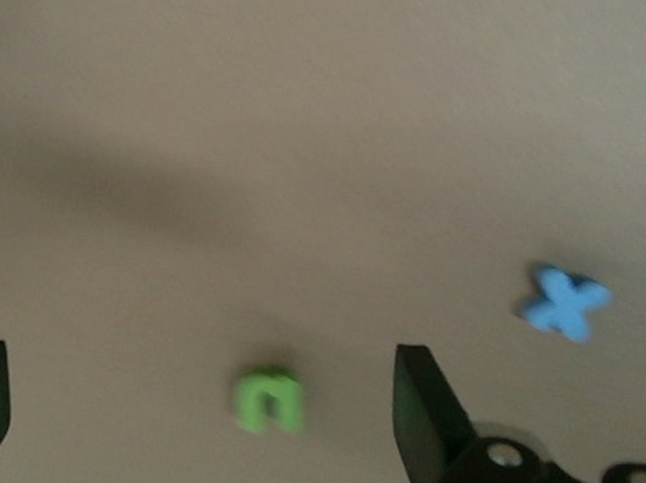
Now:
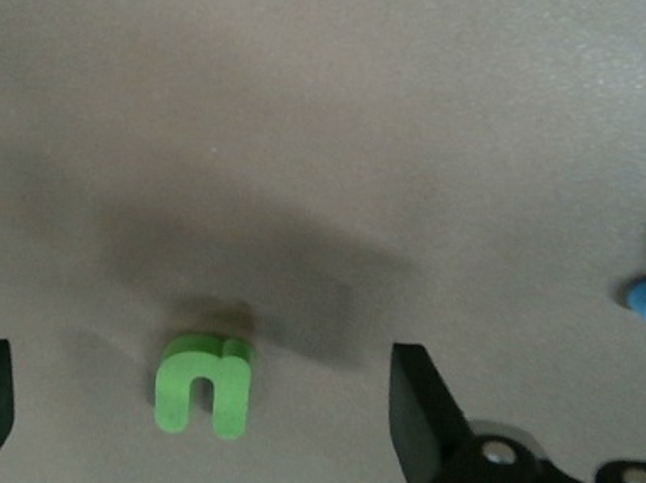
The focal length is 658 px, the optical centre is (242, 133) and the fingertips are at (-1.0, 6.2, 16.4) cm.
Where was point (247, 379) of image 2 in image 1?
[296, 391]
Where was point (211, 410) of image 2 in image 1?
[276, 416]
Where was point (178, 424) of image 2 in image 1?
[255, 428]
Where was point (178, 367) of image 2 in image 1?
[246, 386]
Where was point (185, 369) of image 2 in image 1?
[250, 387]
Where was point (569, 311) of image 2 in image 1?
[485, 318]
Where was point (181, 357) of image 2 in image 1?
[247, 380]
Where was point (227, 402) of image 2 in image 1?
[285, 408]
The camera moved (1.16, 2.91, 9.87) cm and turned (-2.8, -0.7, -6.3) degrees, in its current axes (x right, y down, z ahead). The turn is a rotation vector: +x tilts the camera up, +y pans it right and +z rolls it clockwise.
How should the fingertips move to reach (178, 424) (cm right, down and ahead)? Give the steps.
In image 1: (255, 428)
Lens distortion: small
With the camera's turn undone = (255, 428) rotated by (2.8, 0.7, 6.3) degrees = (233, 390)
Disparity in x = 233 − 178 = 55 px
Pixels from centre = 233 − 242 = -9 px
Depth = (focal length × move right − pixels from centre × move ahead) / disparity = (658 × 1.16 − (-9) × 9.87) / 55 = (763.28 − (-88.83)) / 55 = 852.11 / 55 = 15.5 cm
Right of the camera = (x − centre x) × depth / focal length = (178 − 242) × 15.5 / 658 = -1.5 cm
Down from the camera = (y − centre y) × depth / focal length = (424 − 133) × 15.5 / 658 = 6.9 cm
From the fingertips = (right, down, depth) − fingertips = (-1.5, 6.9, 15.5) − (-1.0, 6.2, 16.4) = (-0.5, 0.7, -0.9) cm
If I closed now, would that point be between the fingertips? yes
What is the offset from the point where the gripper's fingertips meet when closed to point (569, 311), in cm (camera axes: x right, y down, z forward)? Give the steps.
In image 1: (485, 318)
Lens distortion: small
With the camera's turn undone = (485, 318) rotated by (2.8, 0.7, 6.3) degrees = (471, 310)
Disparity in x = 471 − 569 = -98 px
Pixels from centre = 471 − 242 = 229 px
Depth = (focal length × move right − pixels from centre × move ahead) / disparity = (658 × 1.16 − 229 × 9.87) / (-98) = (763.28 − 2260.23) / (-98) = -1496.95 / (-98) = 15.3 cm
Right of the camera = (x − centre x) × depth / focal length = (569 − 242) × 15.3 / 658 = 7.6 cm
Down from the camera = (y − centre y) × depth / focal length = (311 − 133) × 15.3 / 658 = 4.1 cm
From the fingertips = (right, down, depth) − fingertips = (7.6, 4.1, 15.3) − (-1.0, 6.2, 16.4) = (8.6, -2.1, -1.1) cm
If I closed now, would that point be between the fingertips? no
